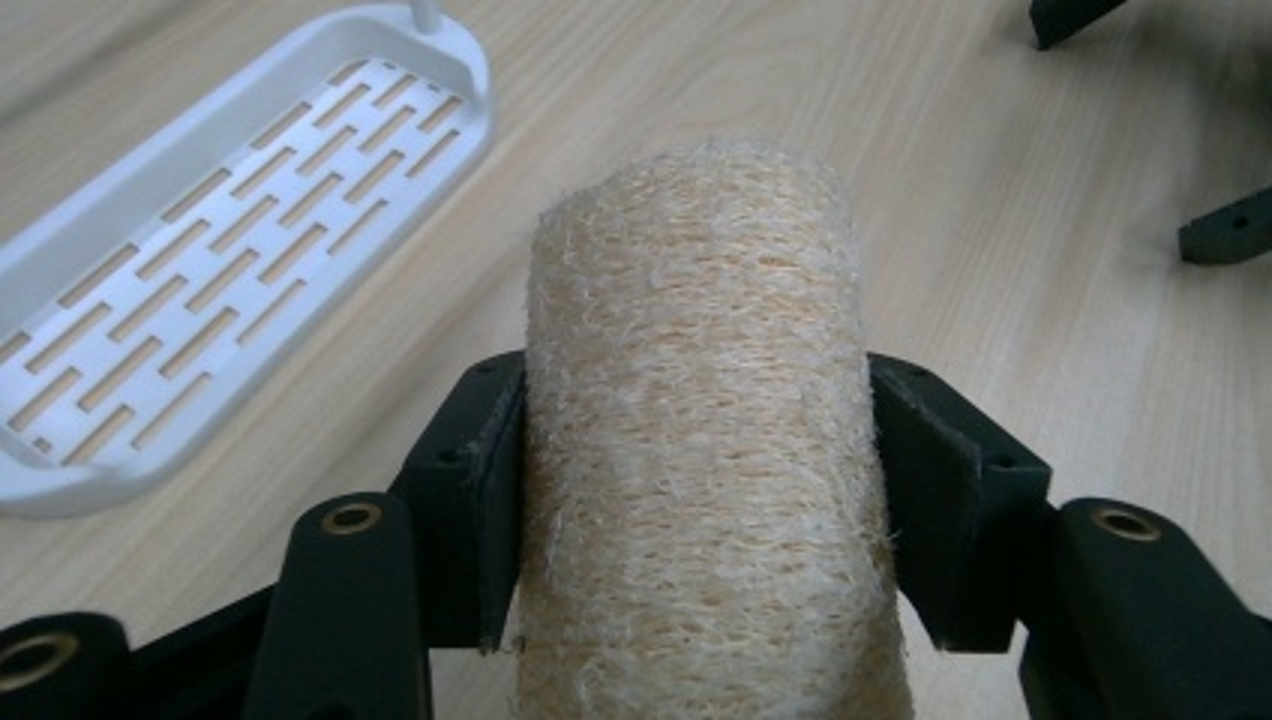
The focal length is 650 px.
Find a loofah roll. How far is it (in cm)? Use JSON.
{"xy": [709, 589], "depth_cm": 5.6}
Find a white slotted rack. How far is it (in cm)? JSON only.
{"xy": [178, 271], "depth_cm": 16.9}
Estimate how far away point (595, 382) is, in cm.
6.5
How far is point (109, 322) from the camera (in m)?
0.161
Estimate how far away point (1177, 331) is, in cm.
17.8
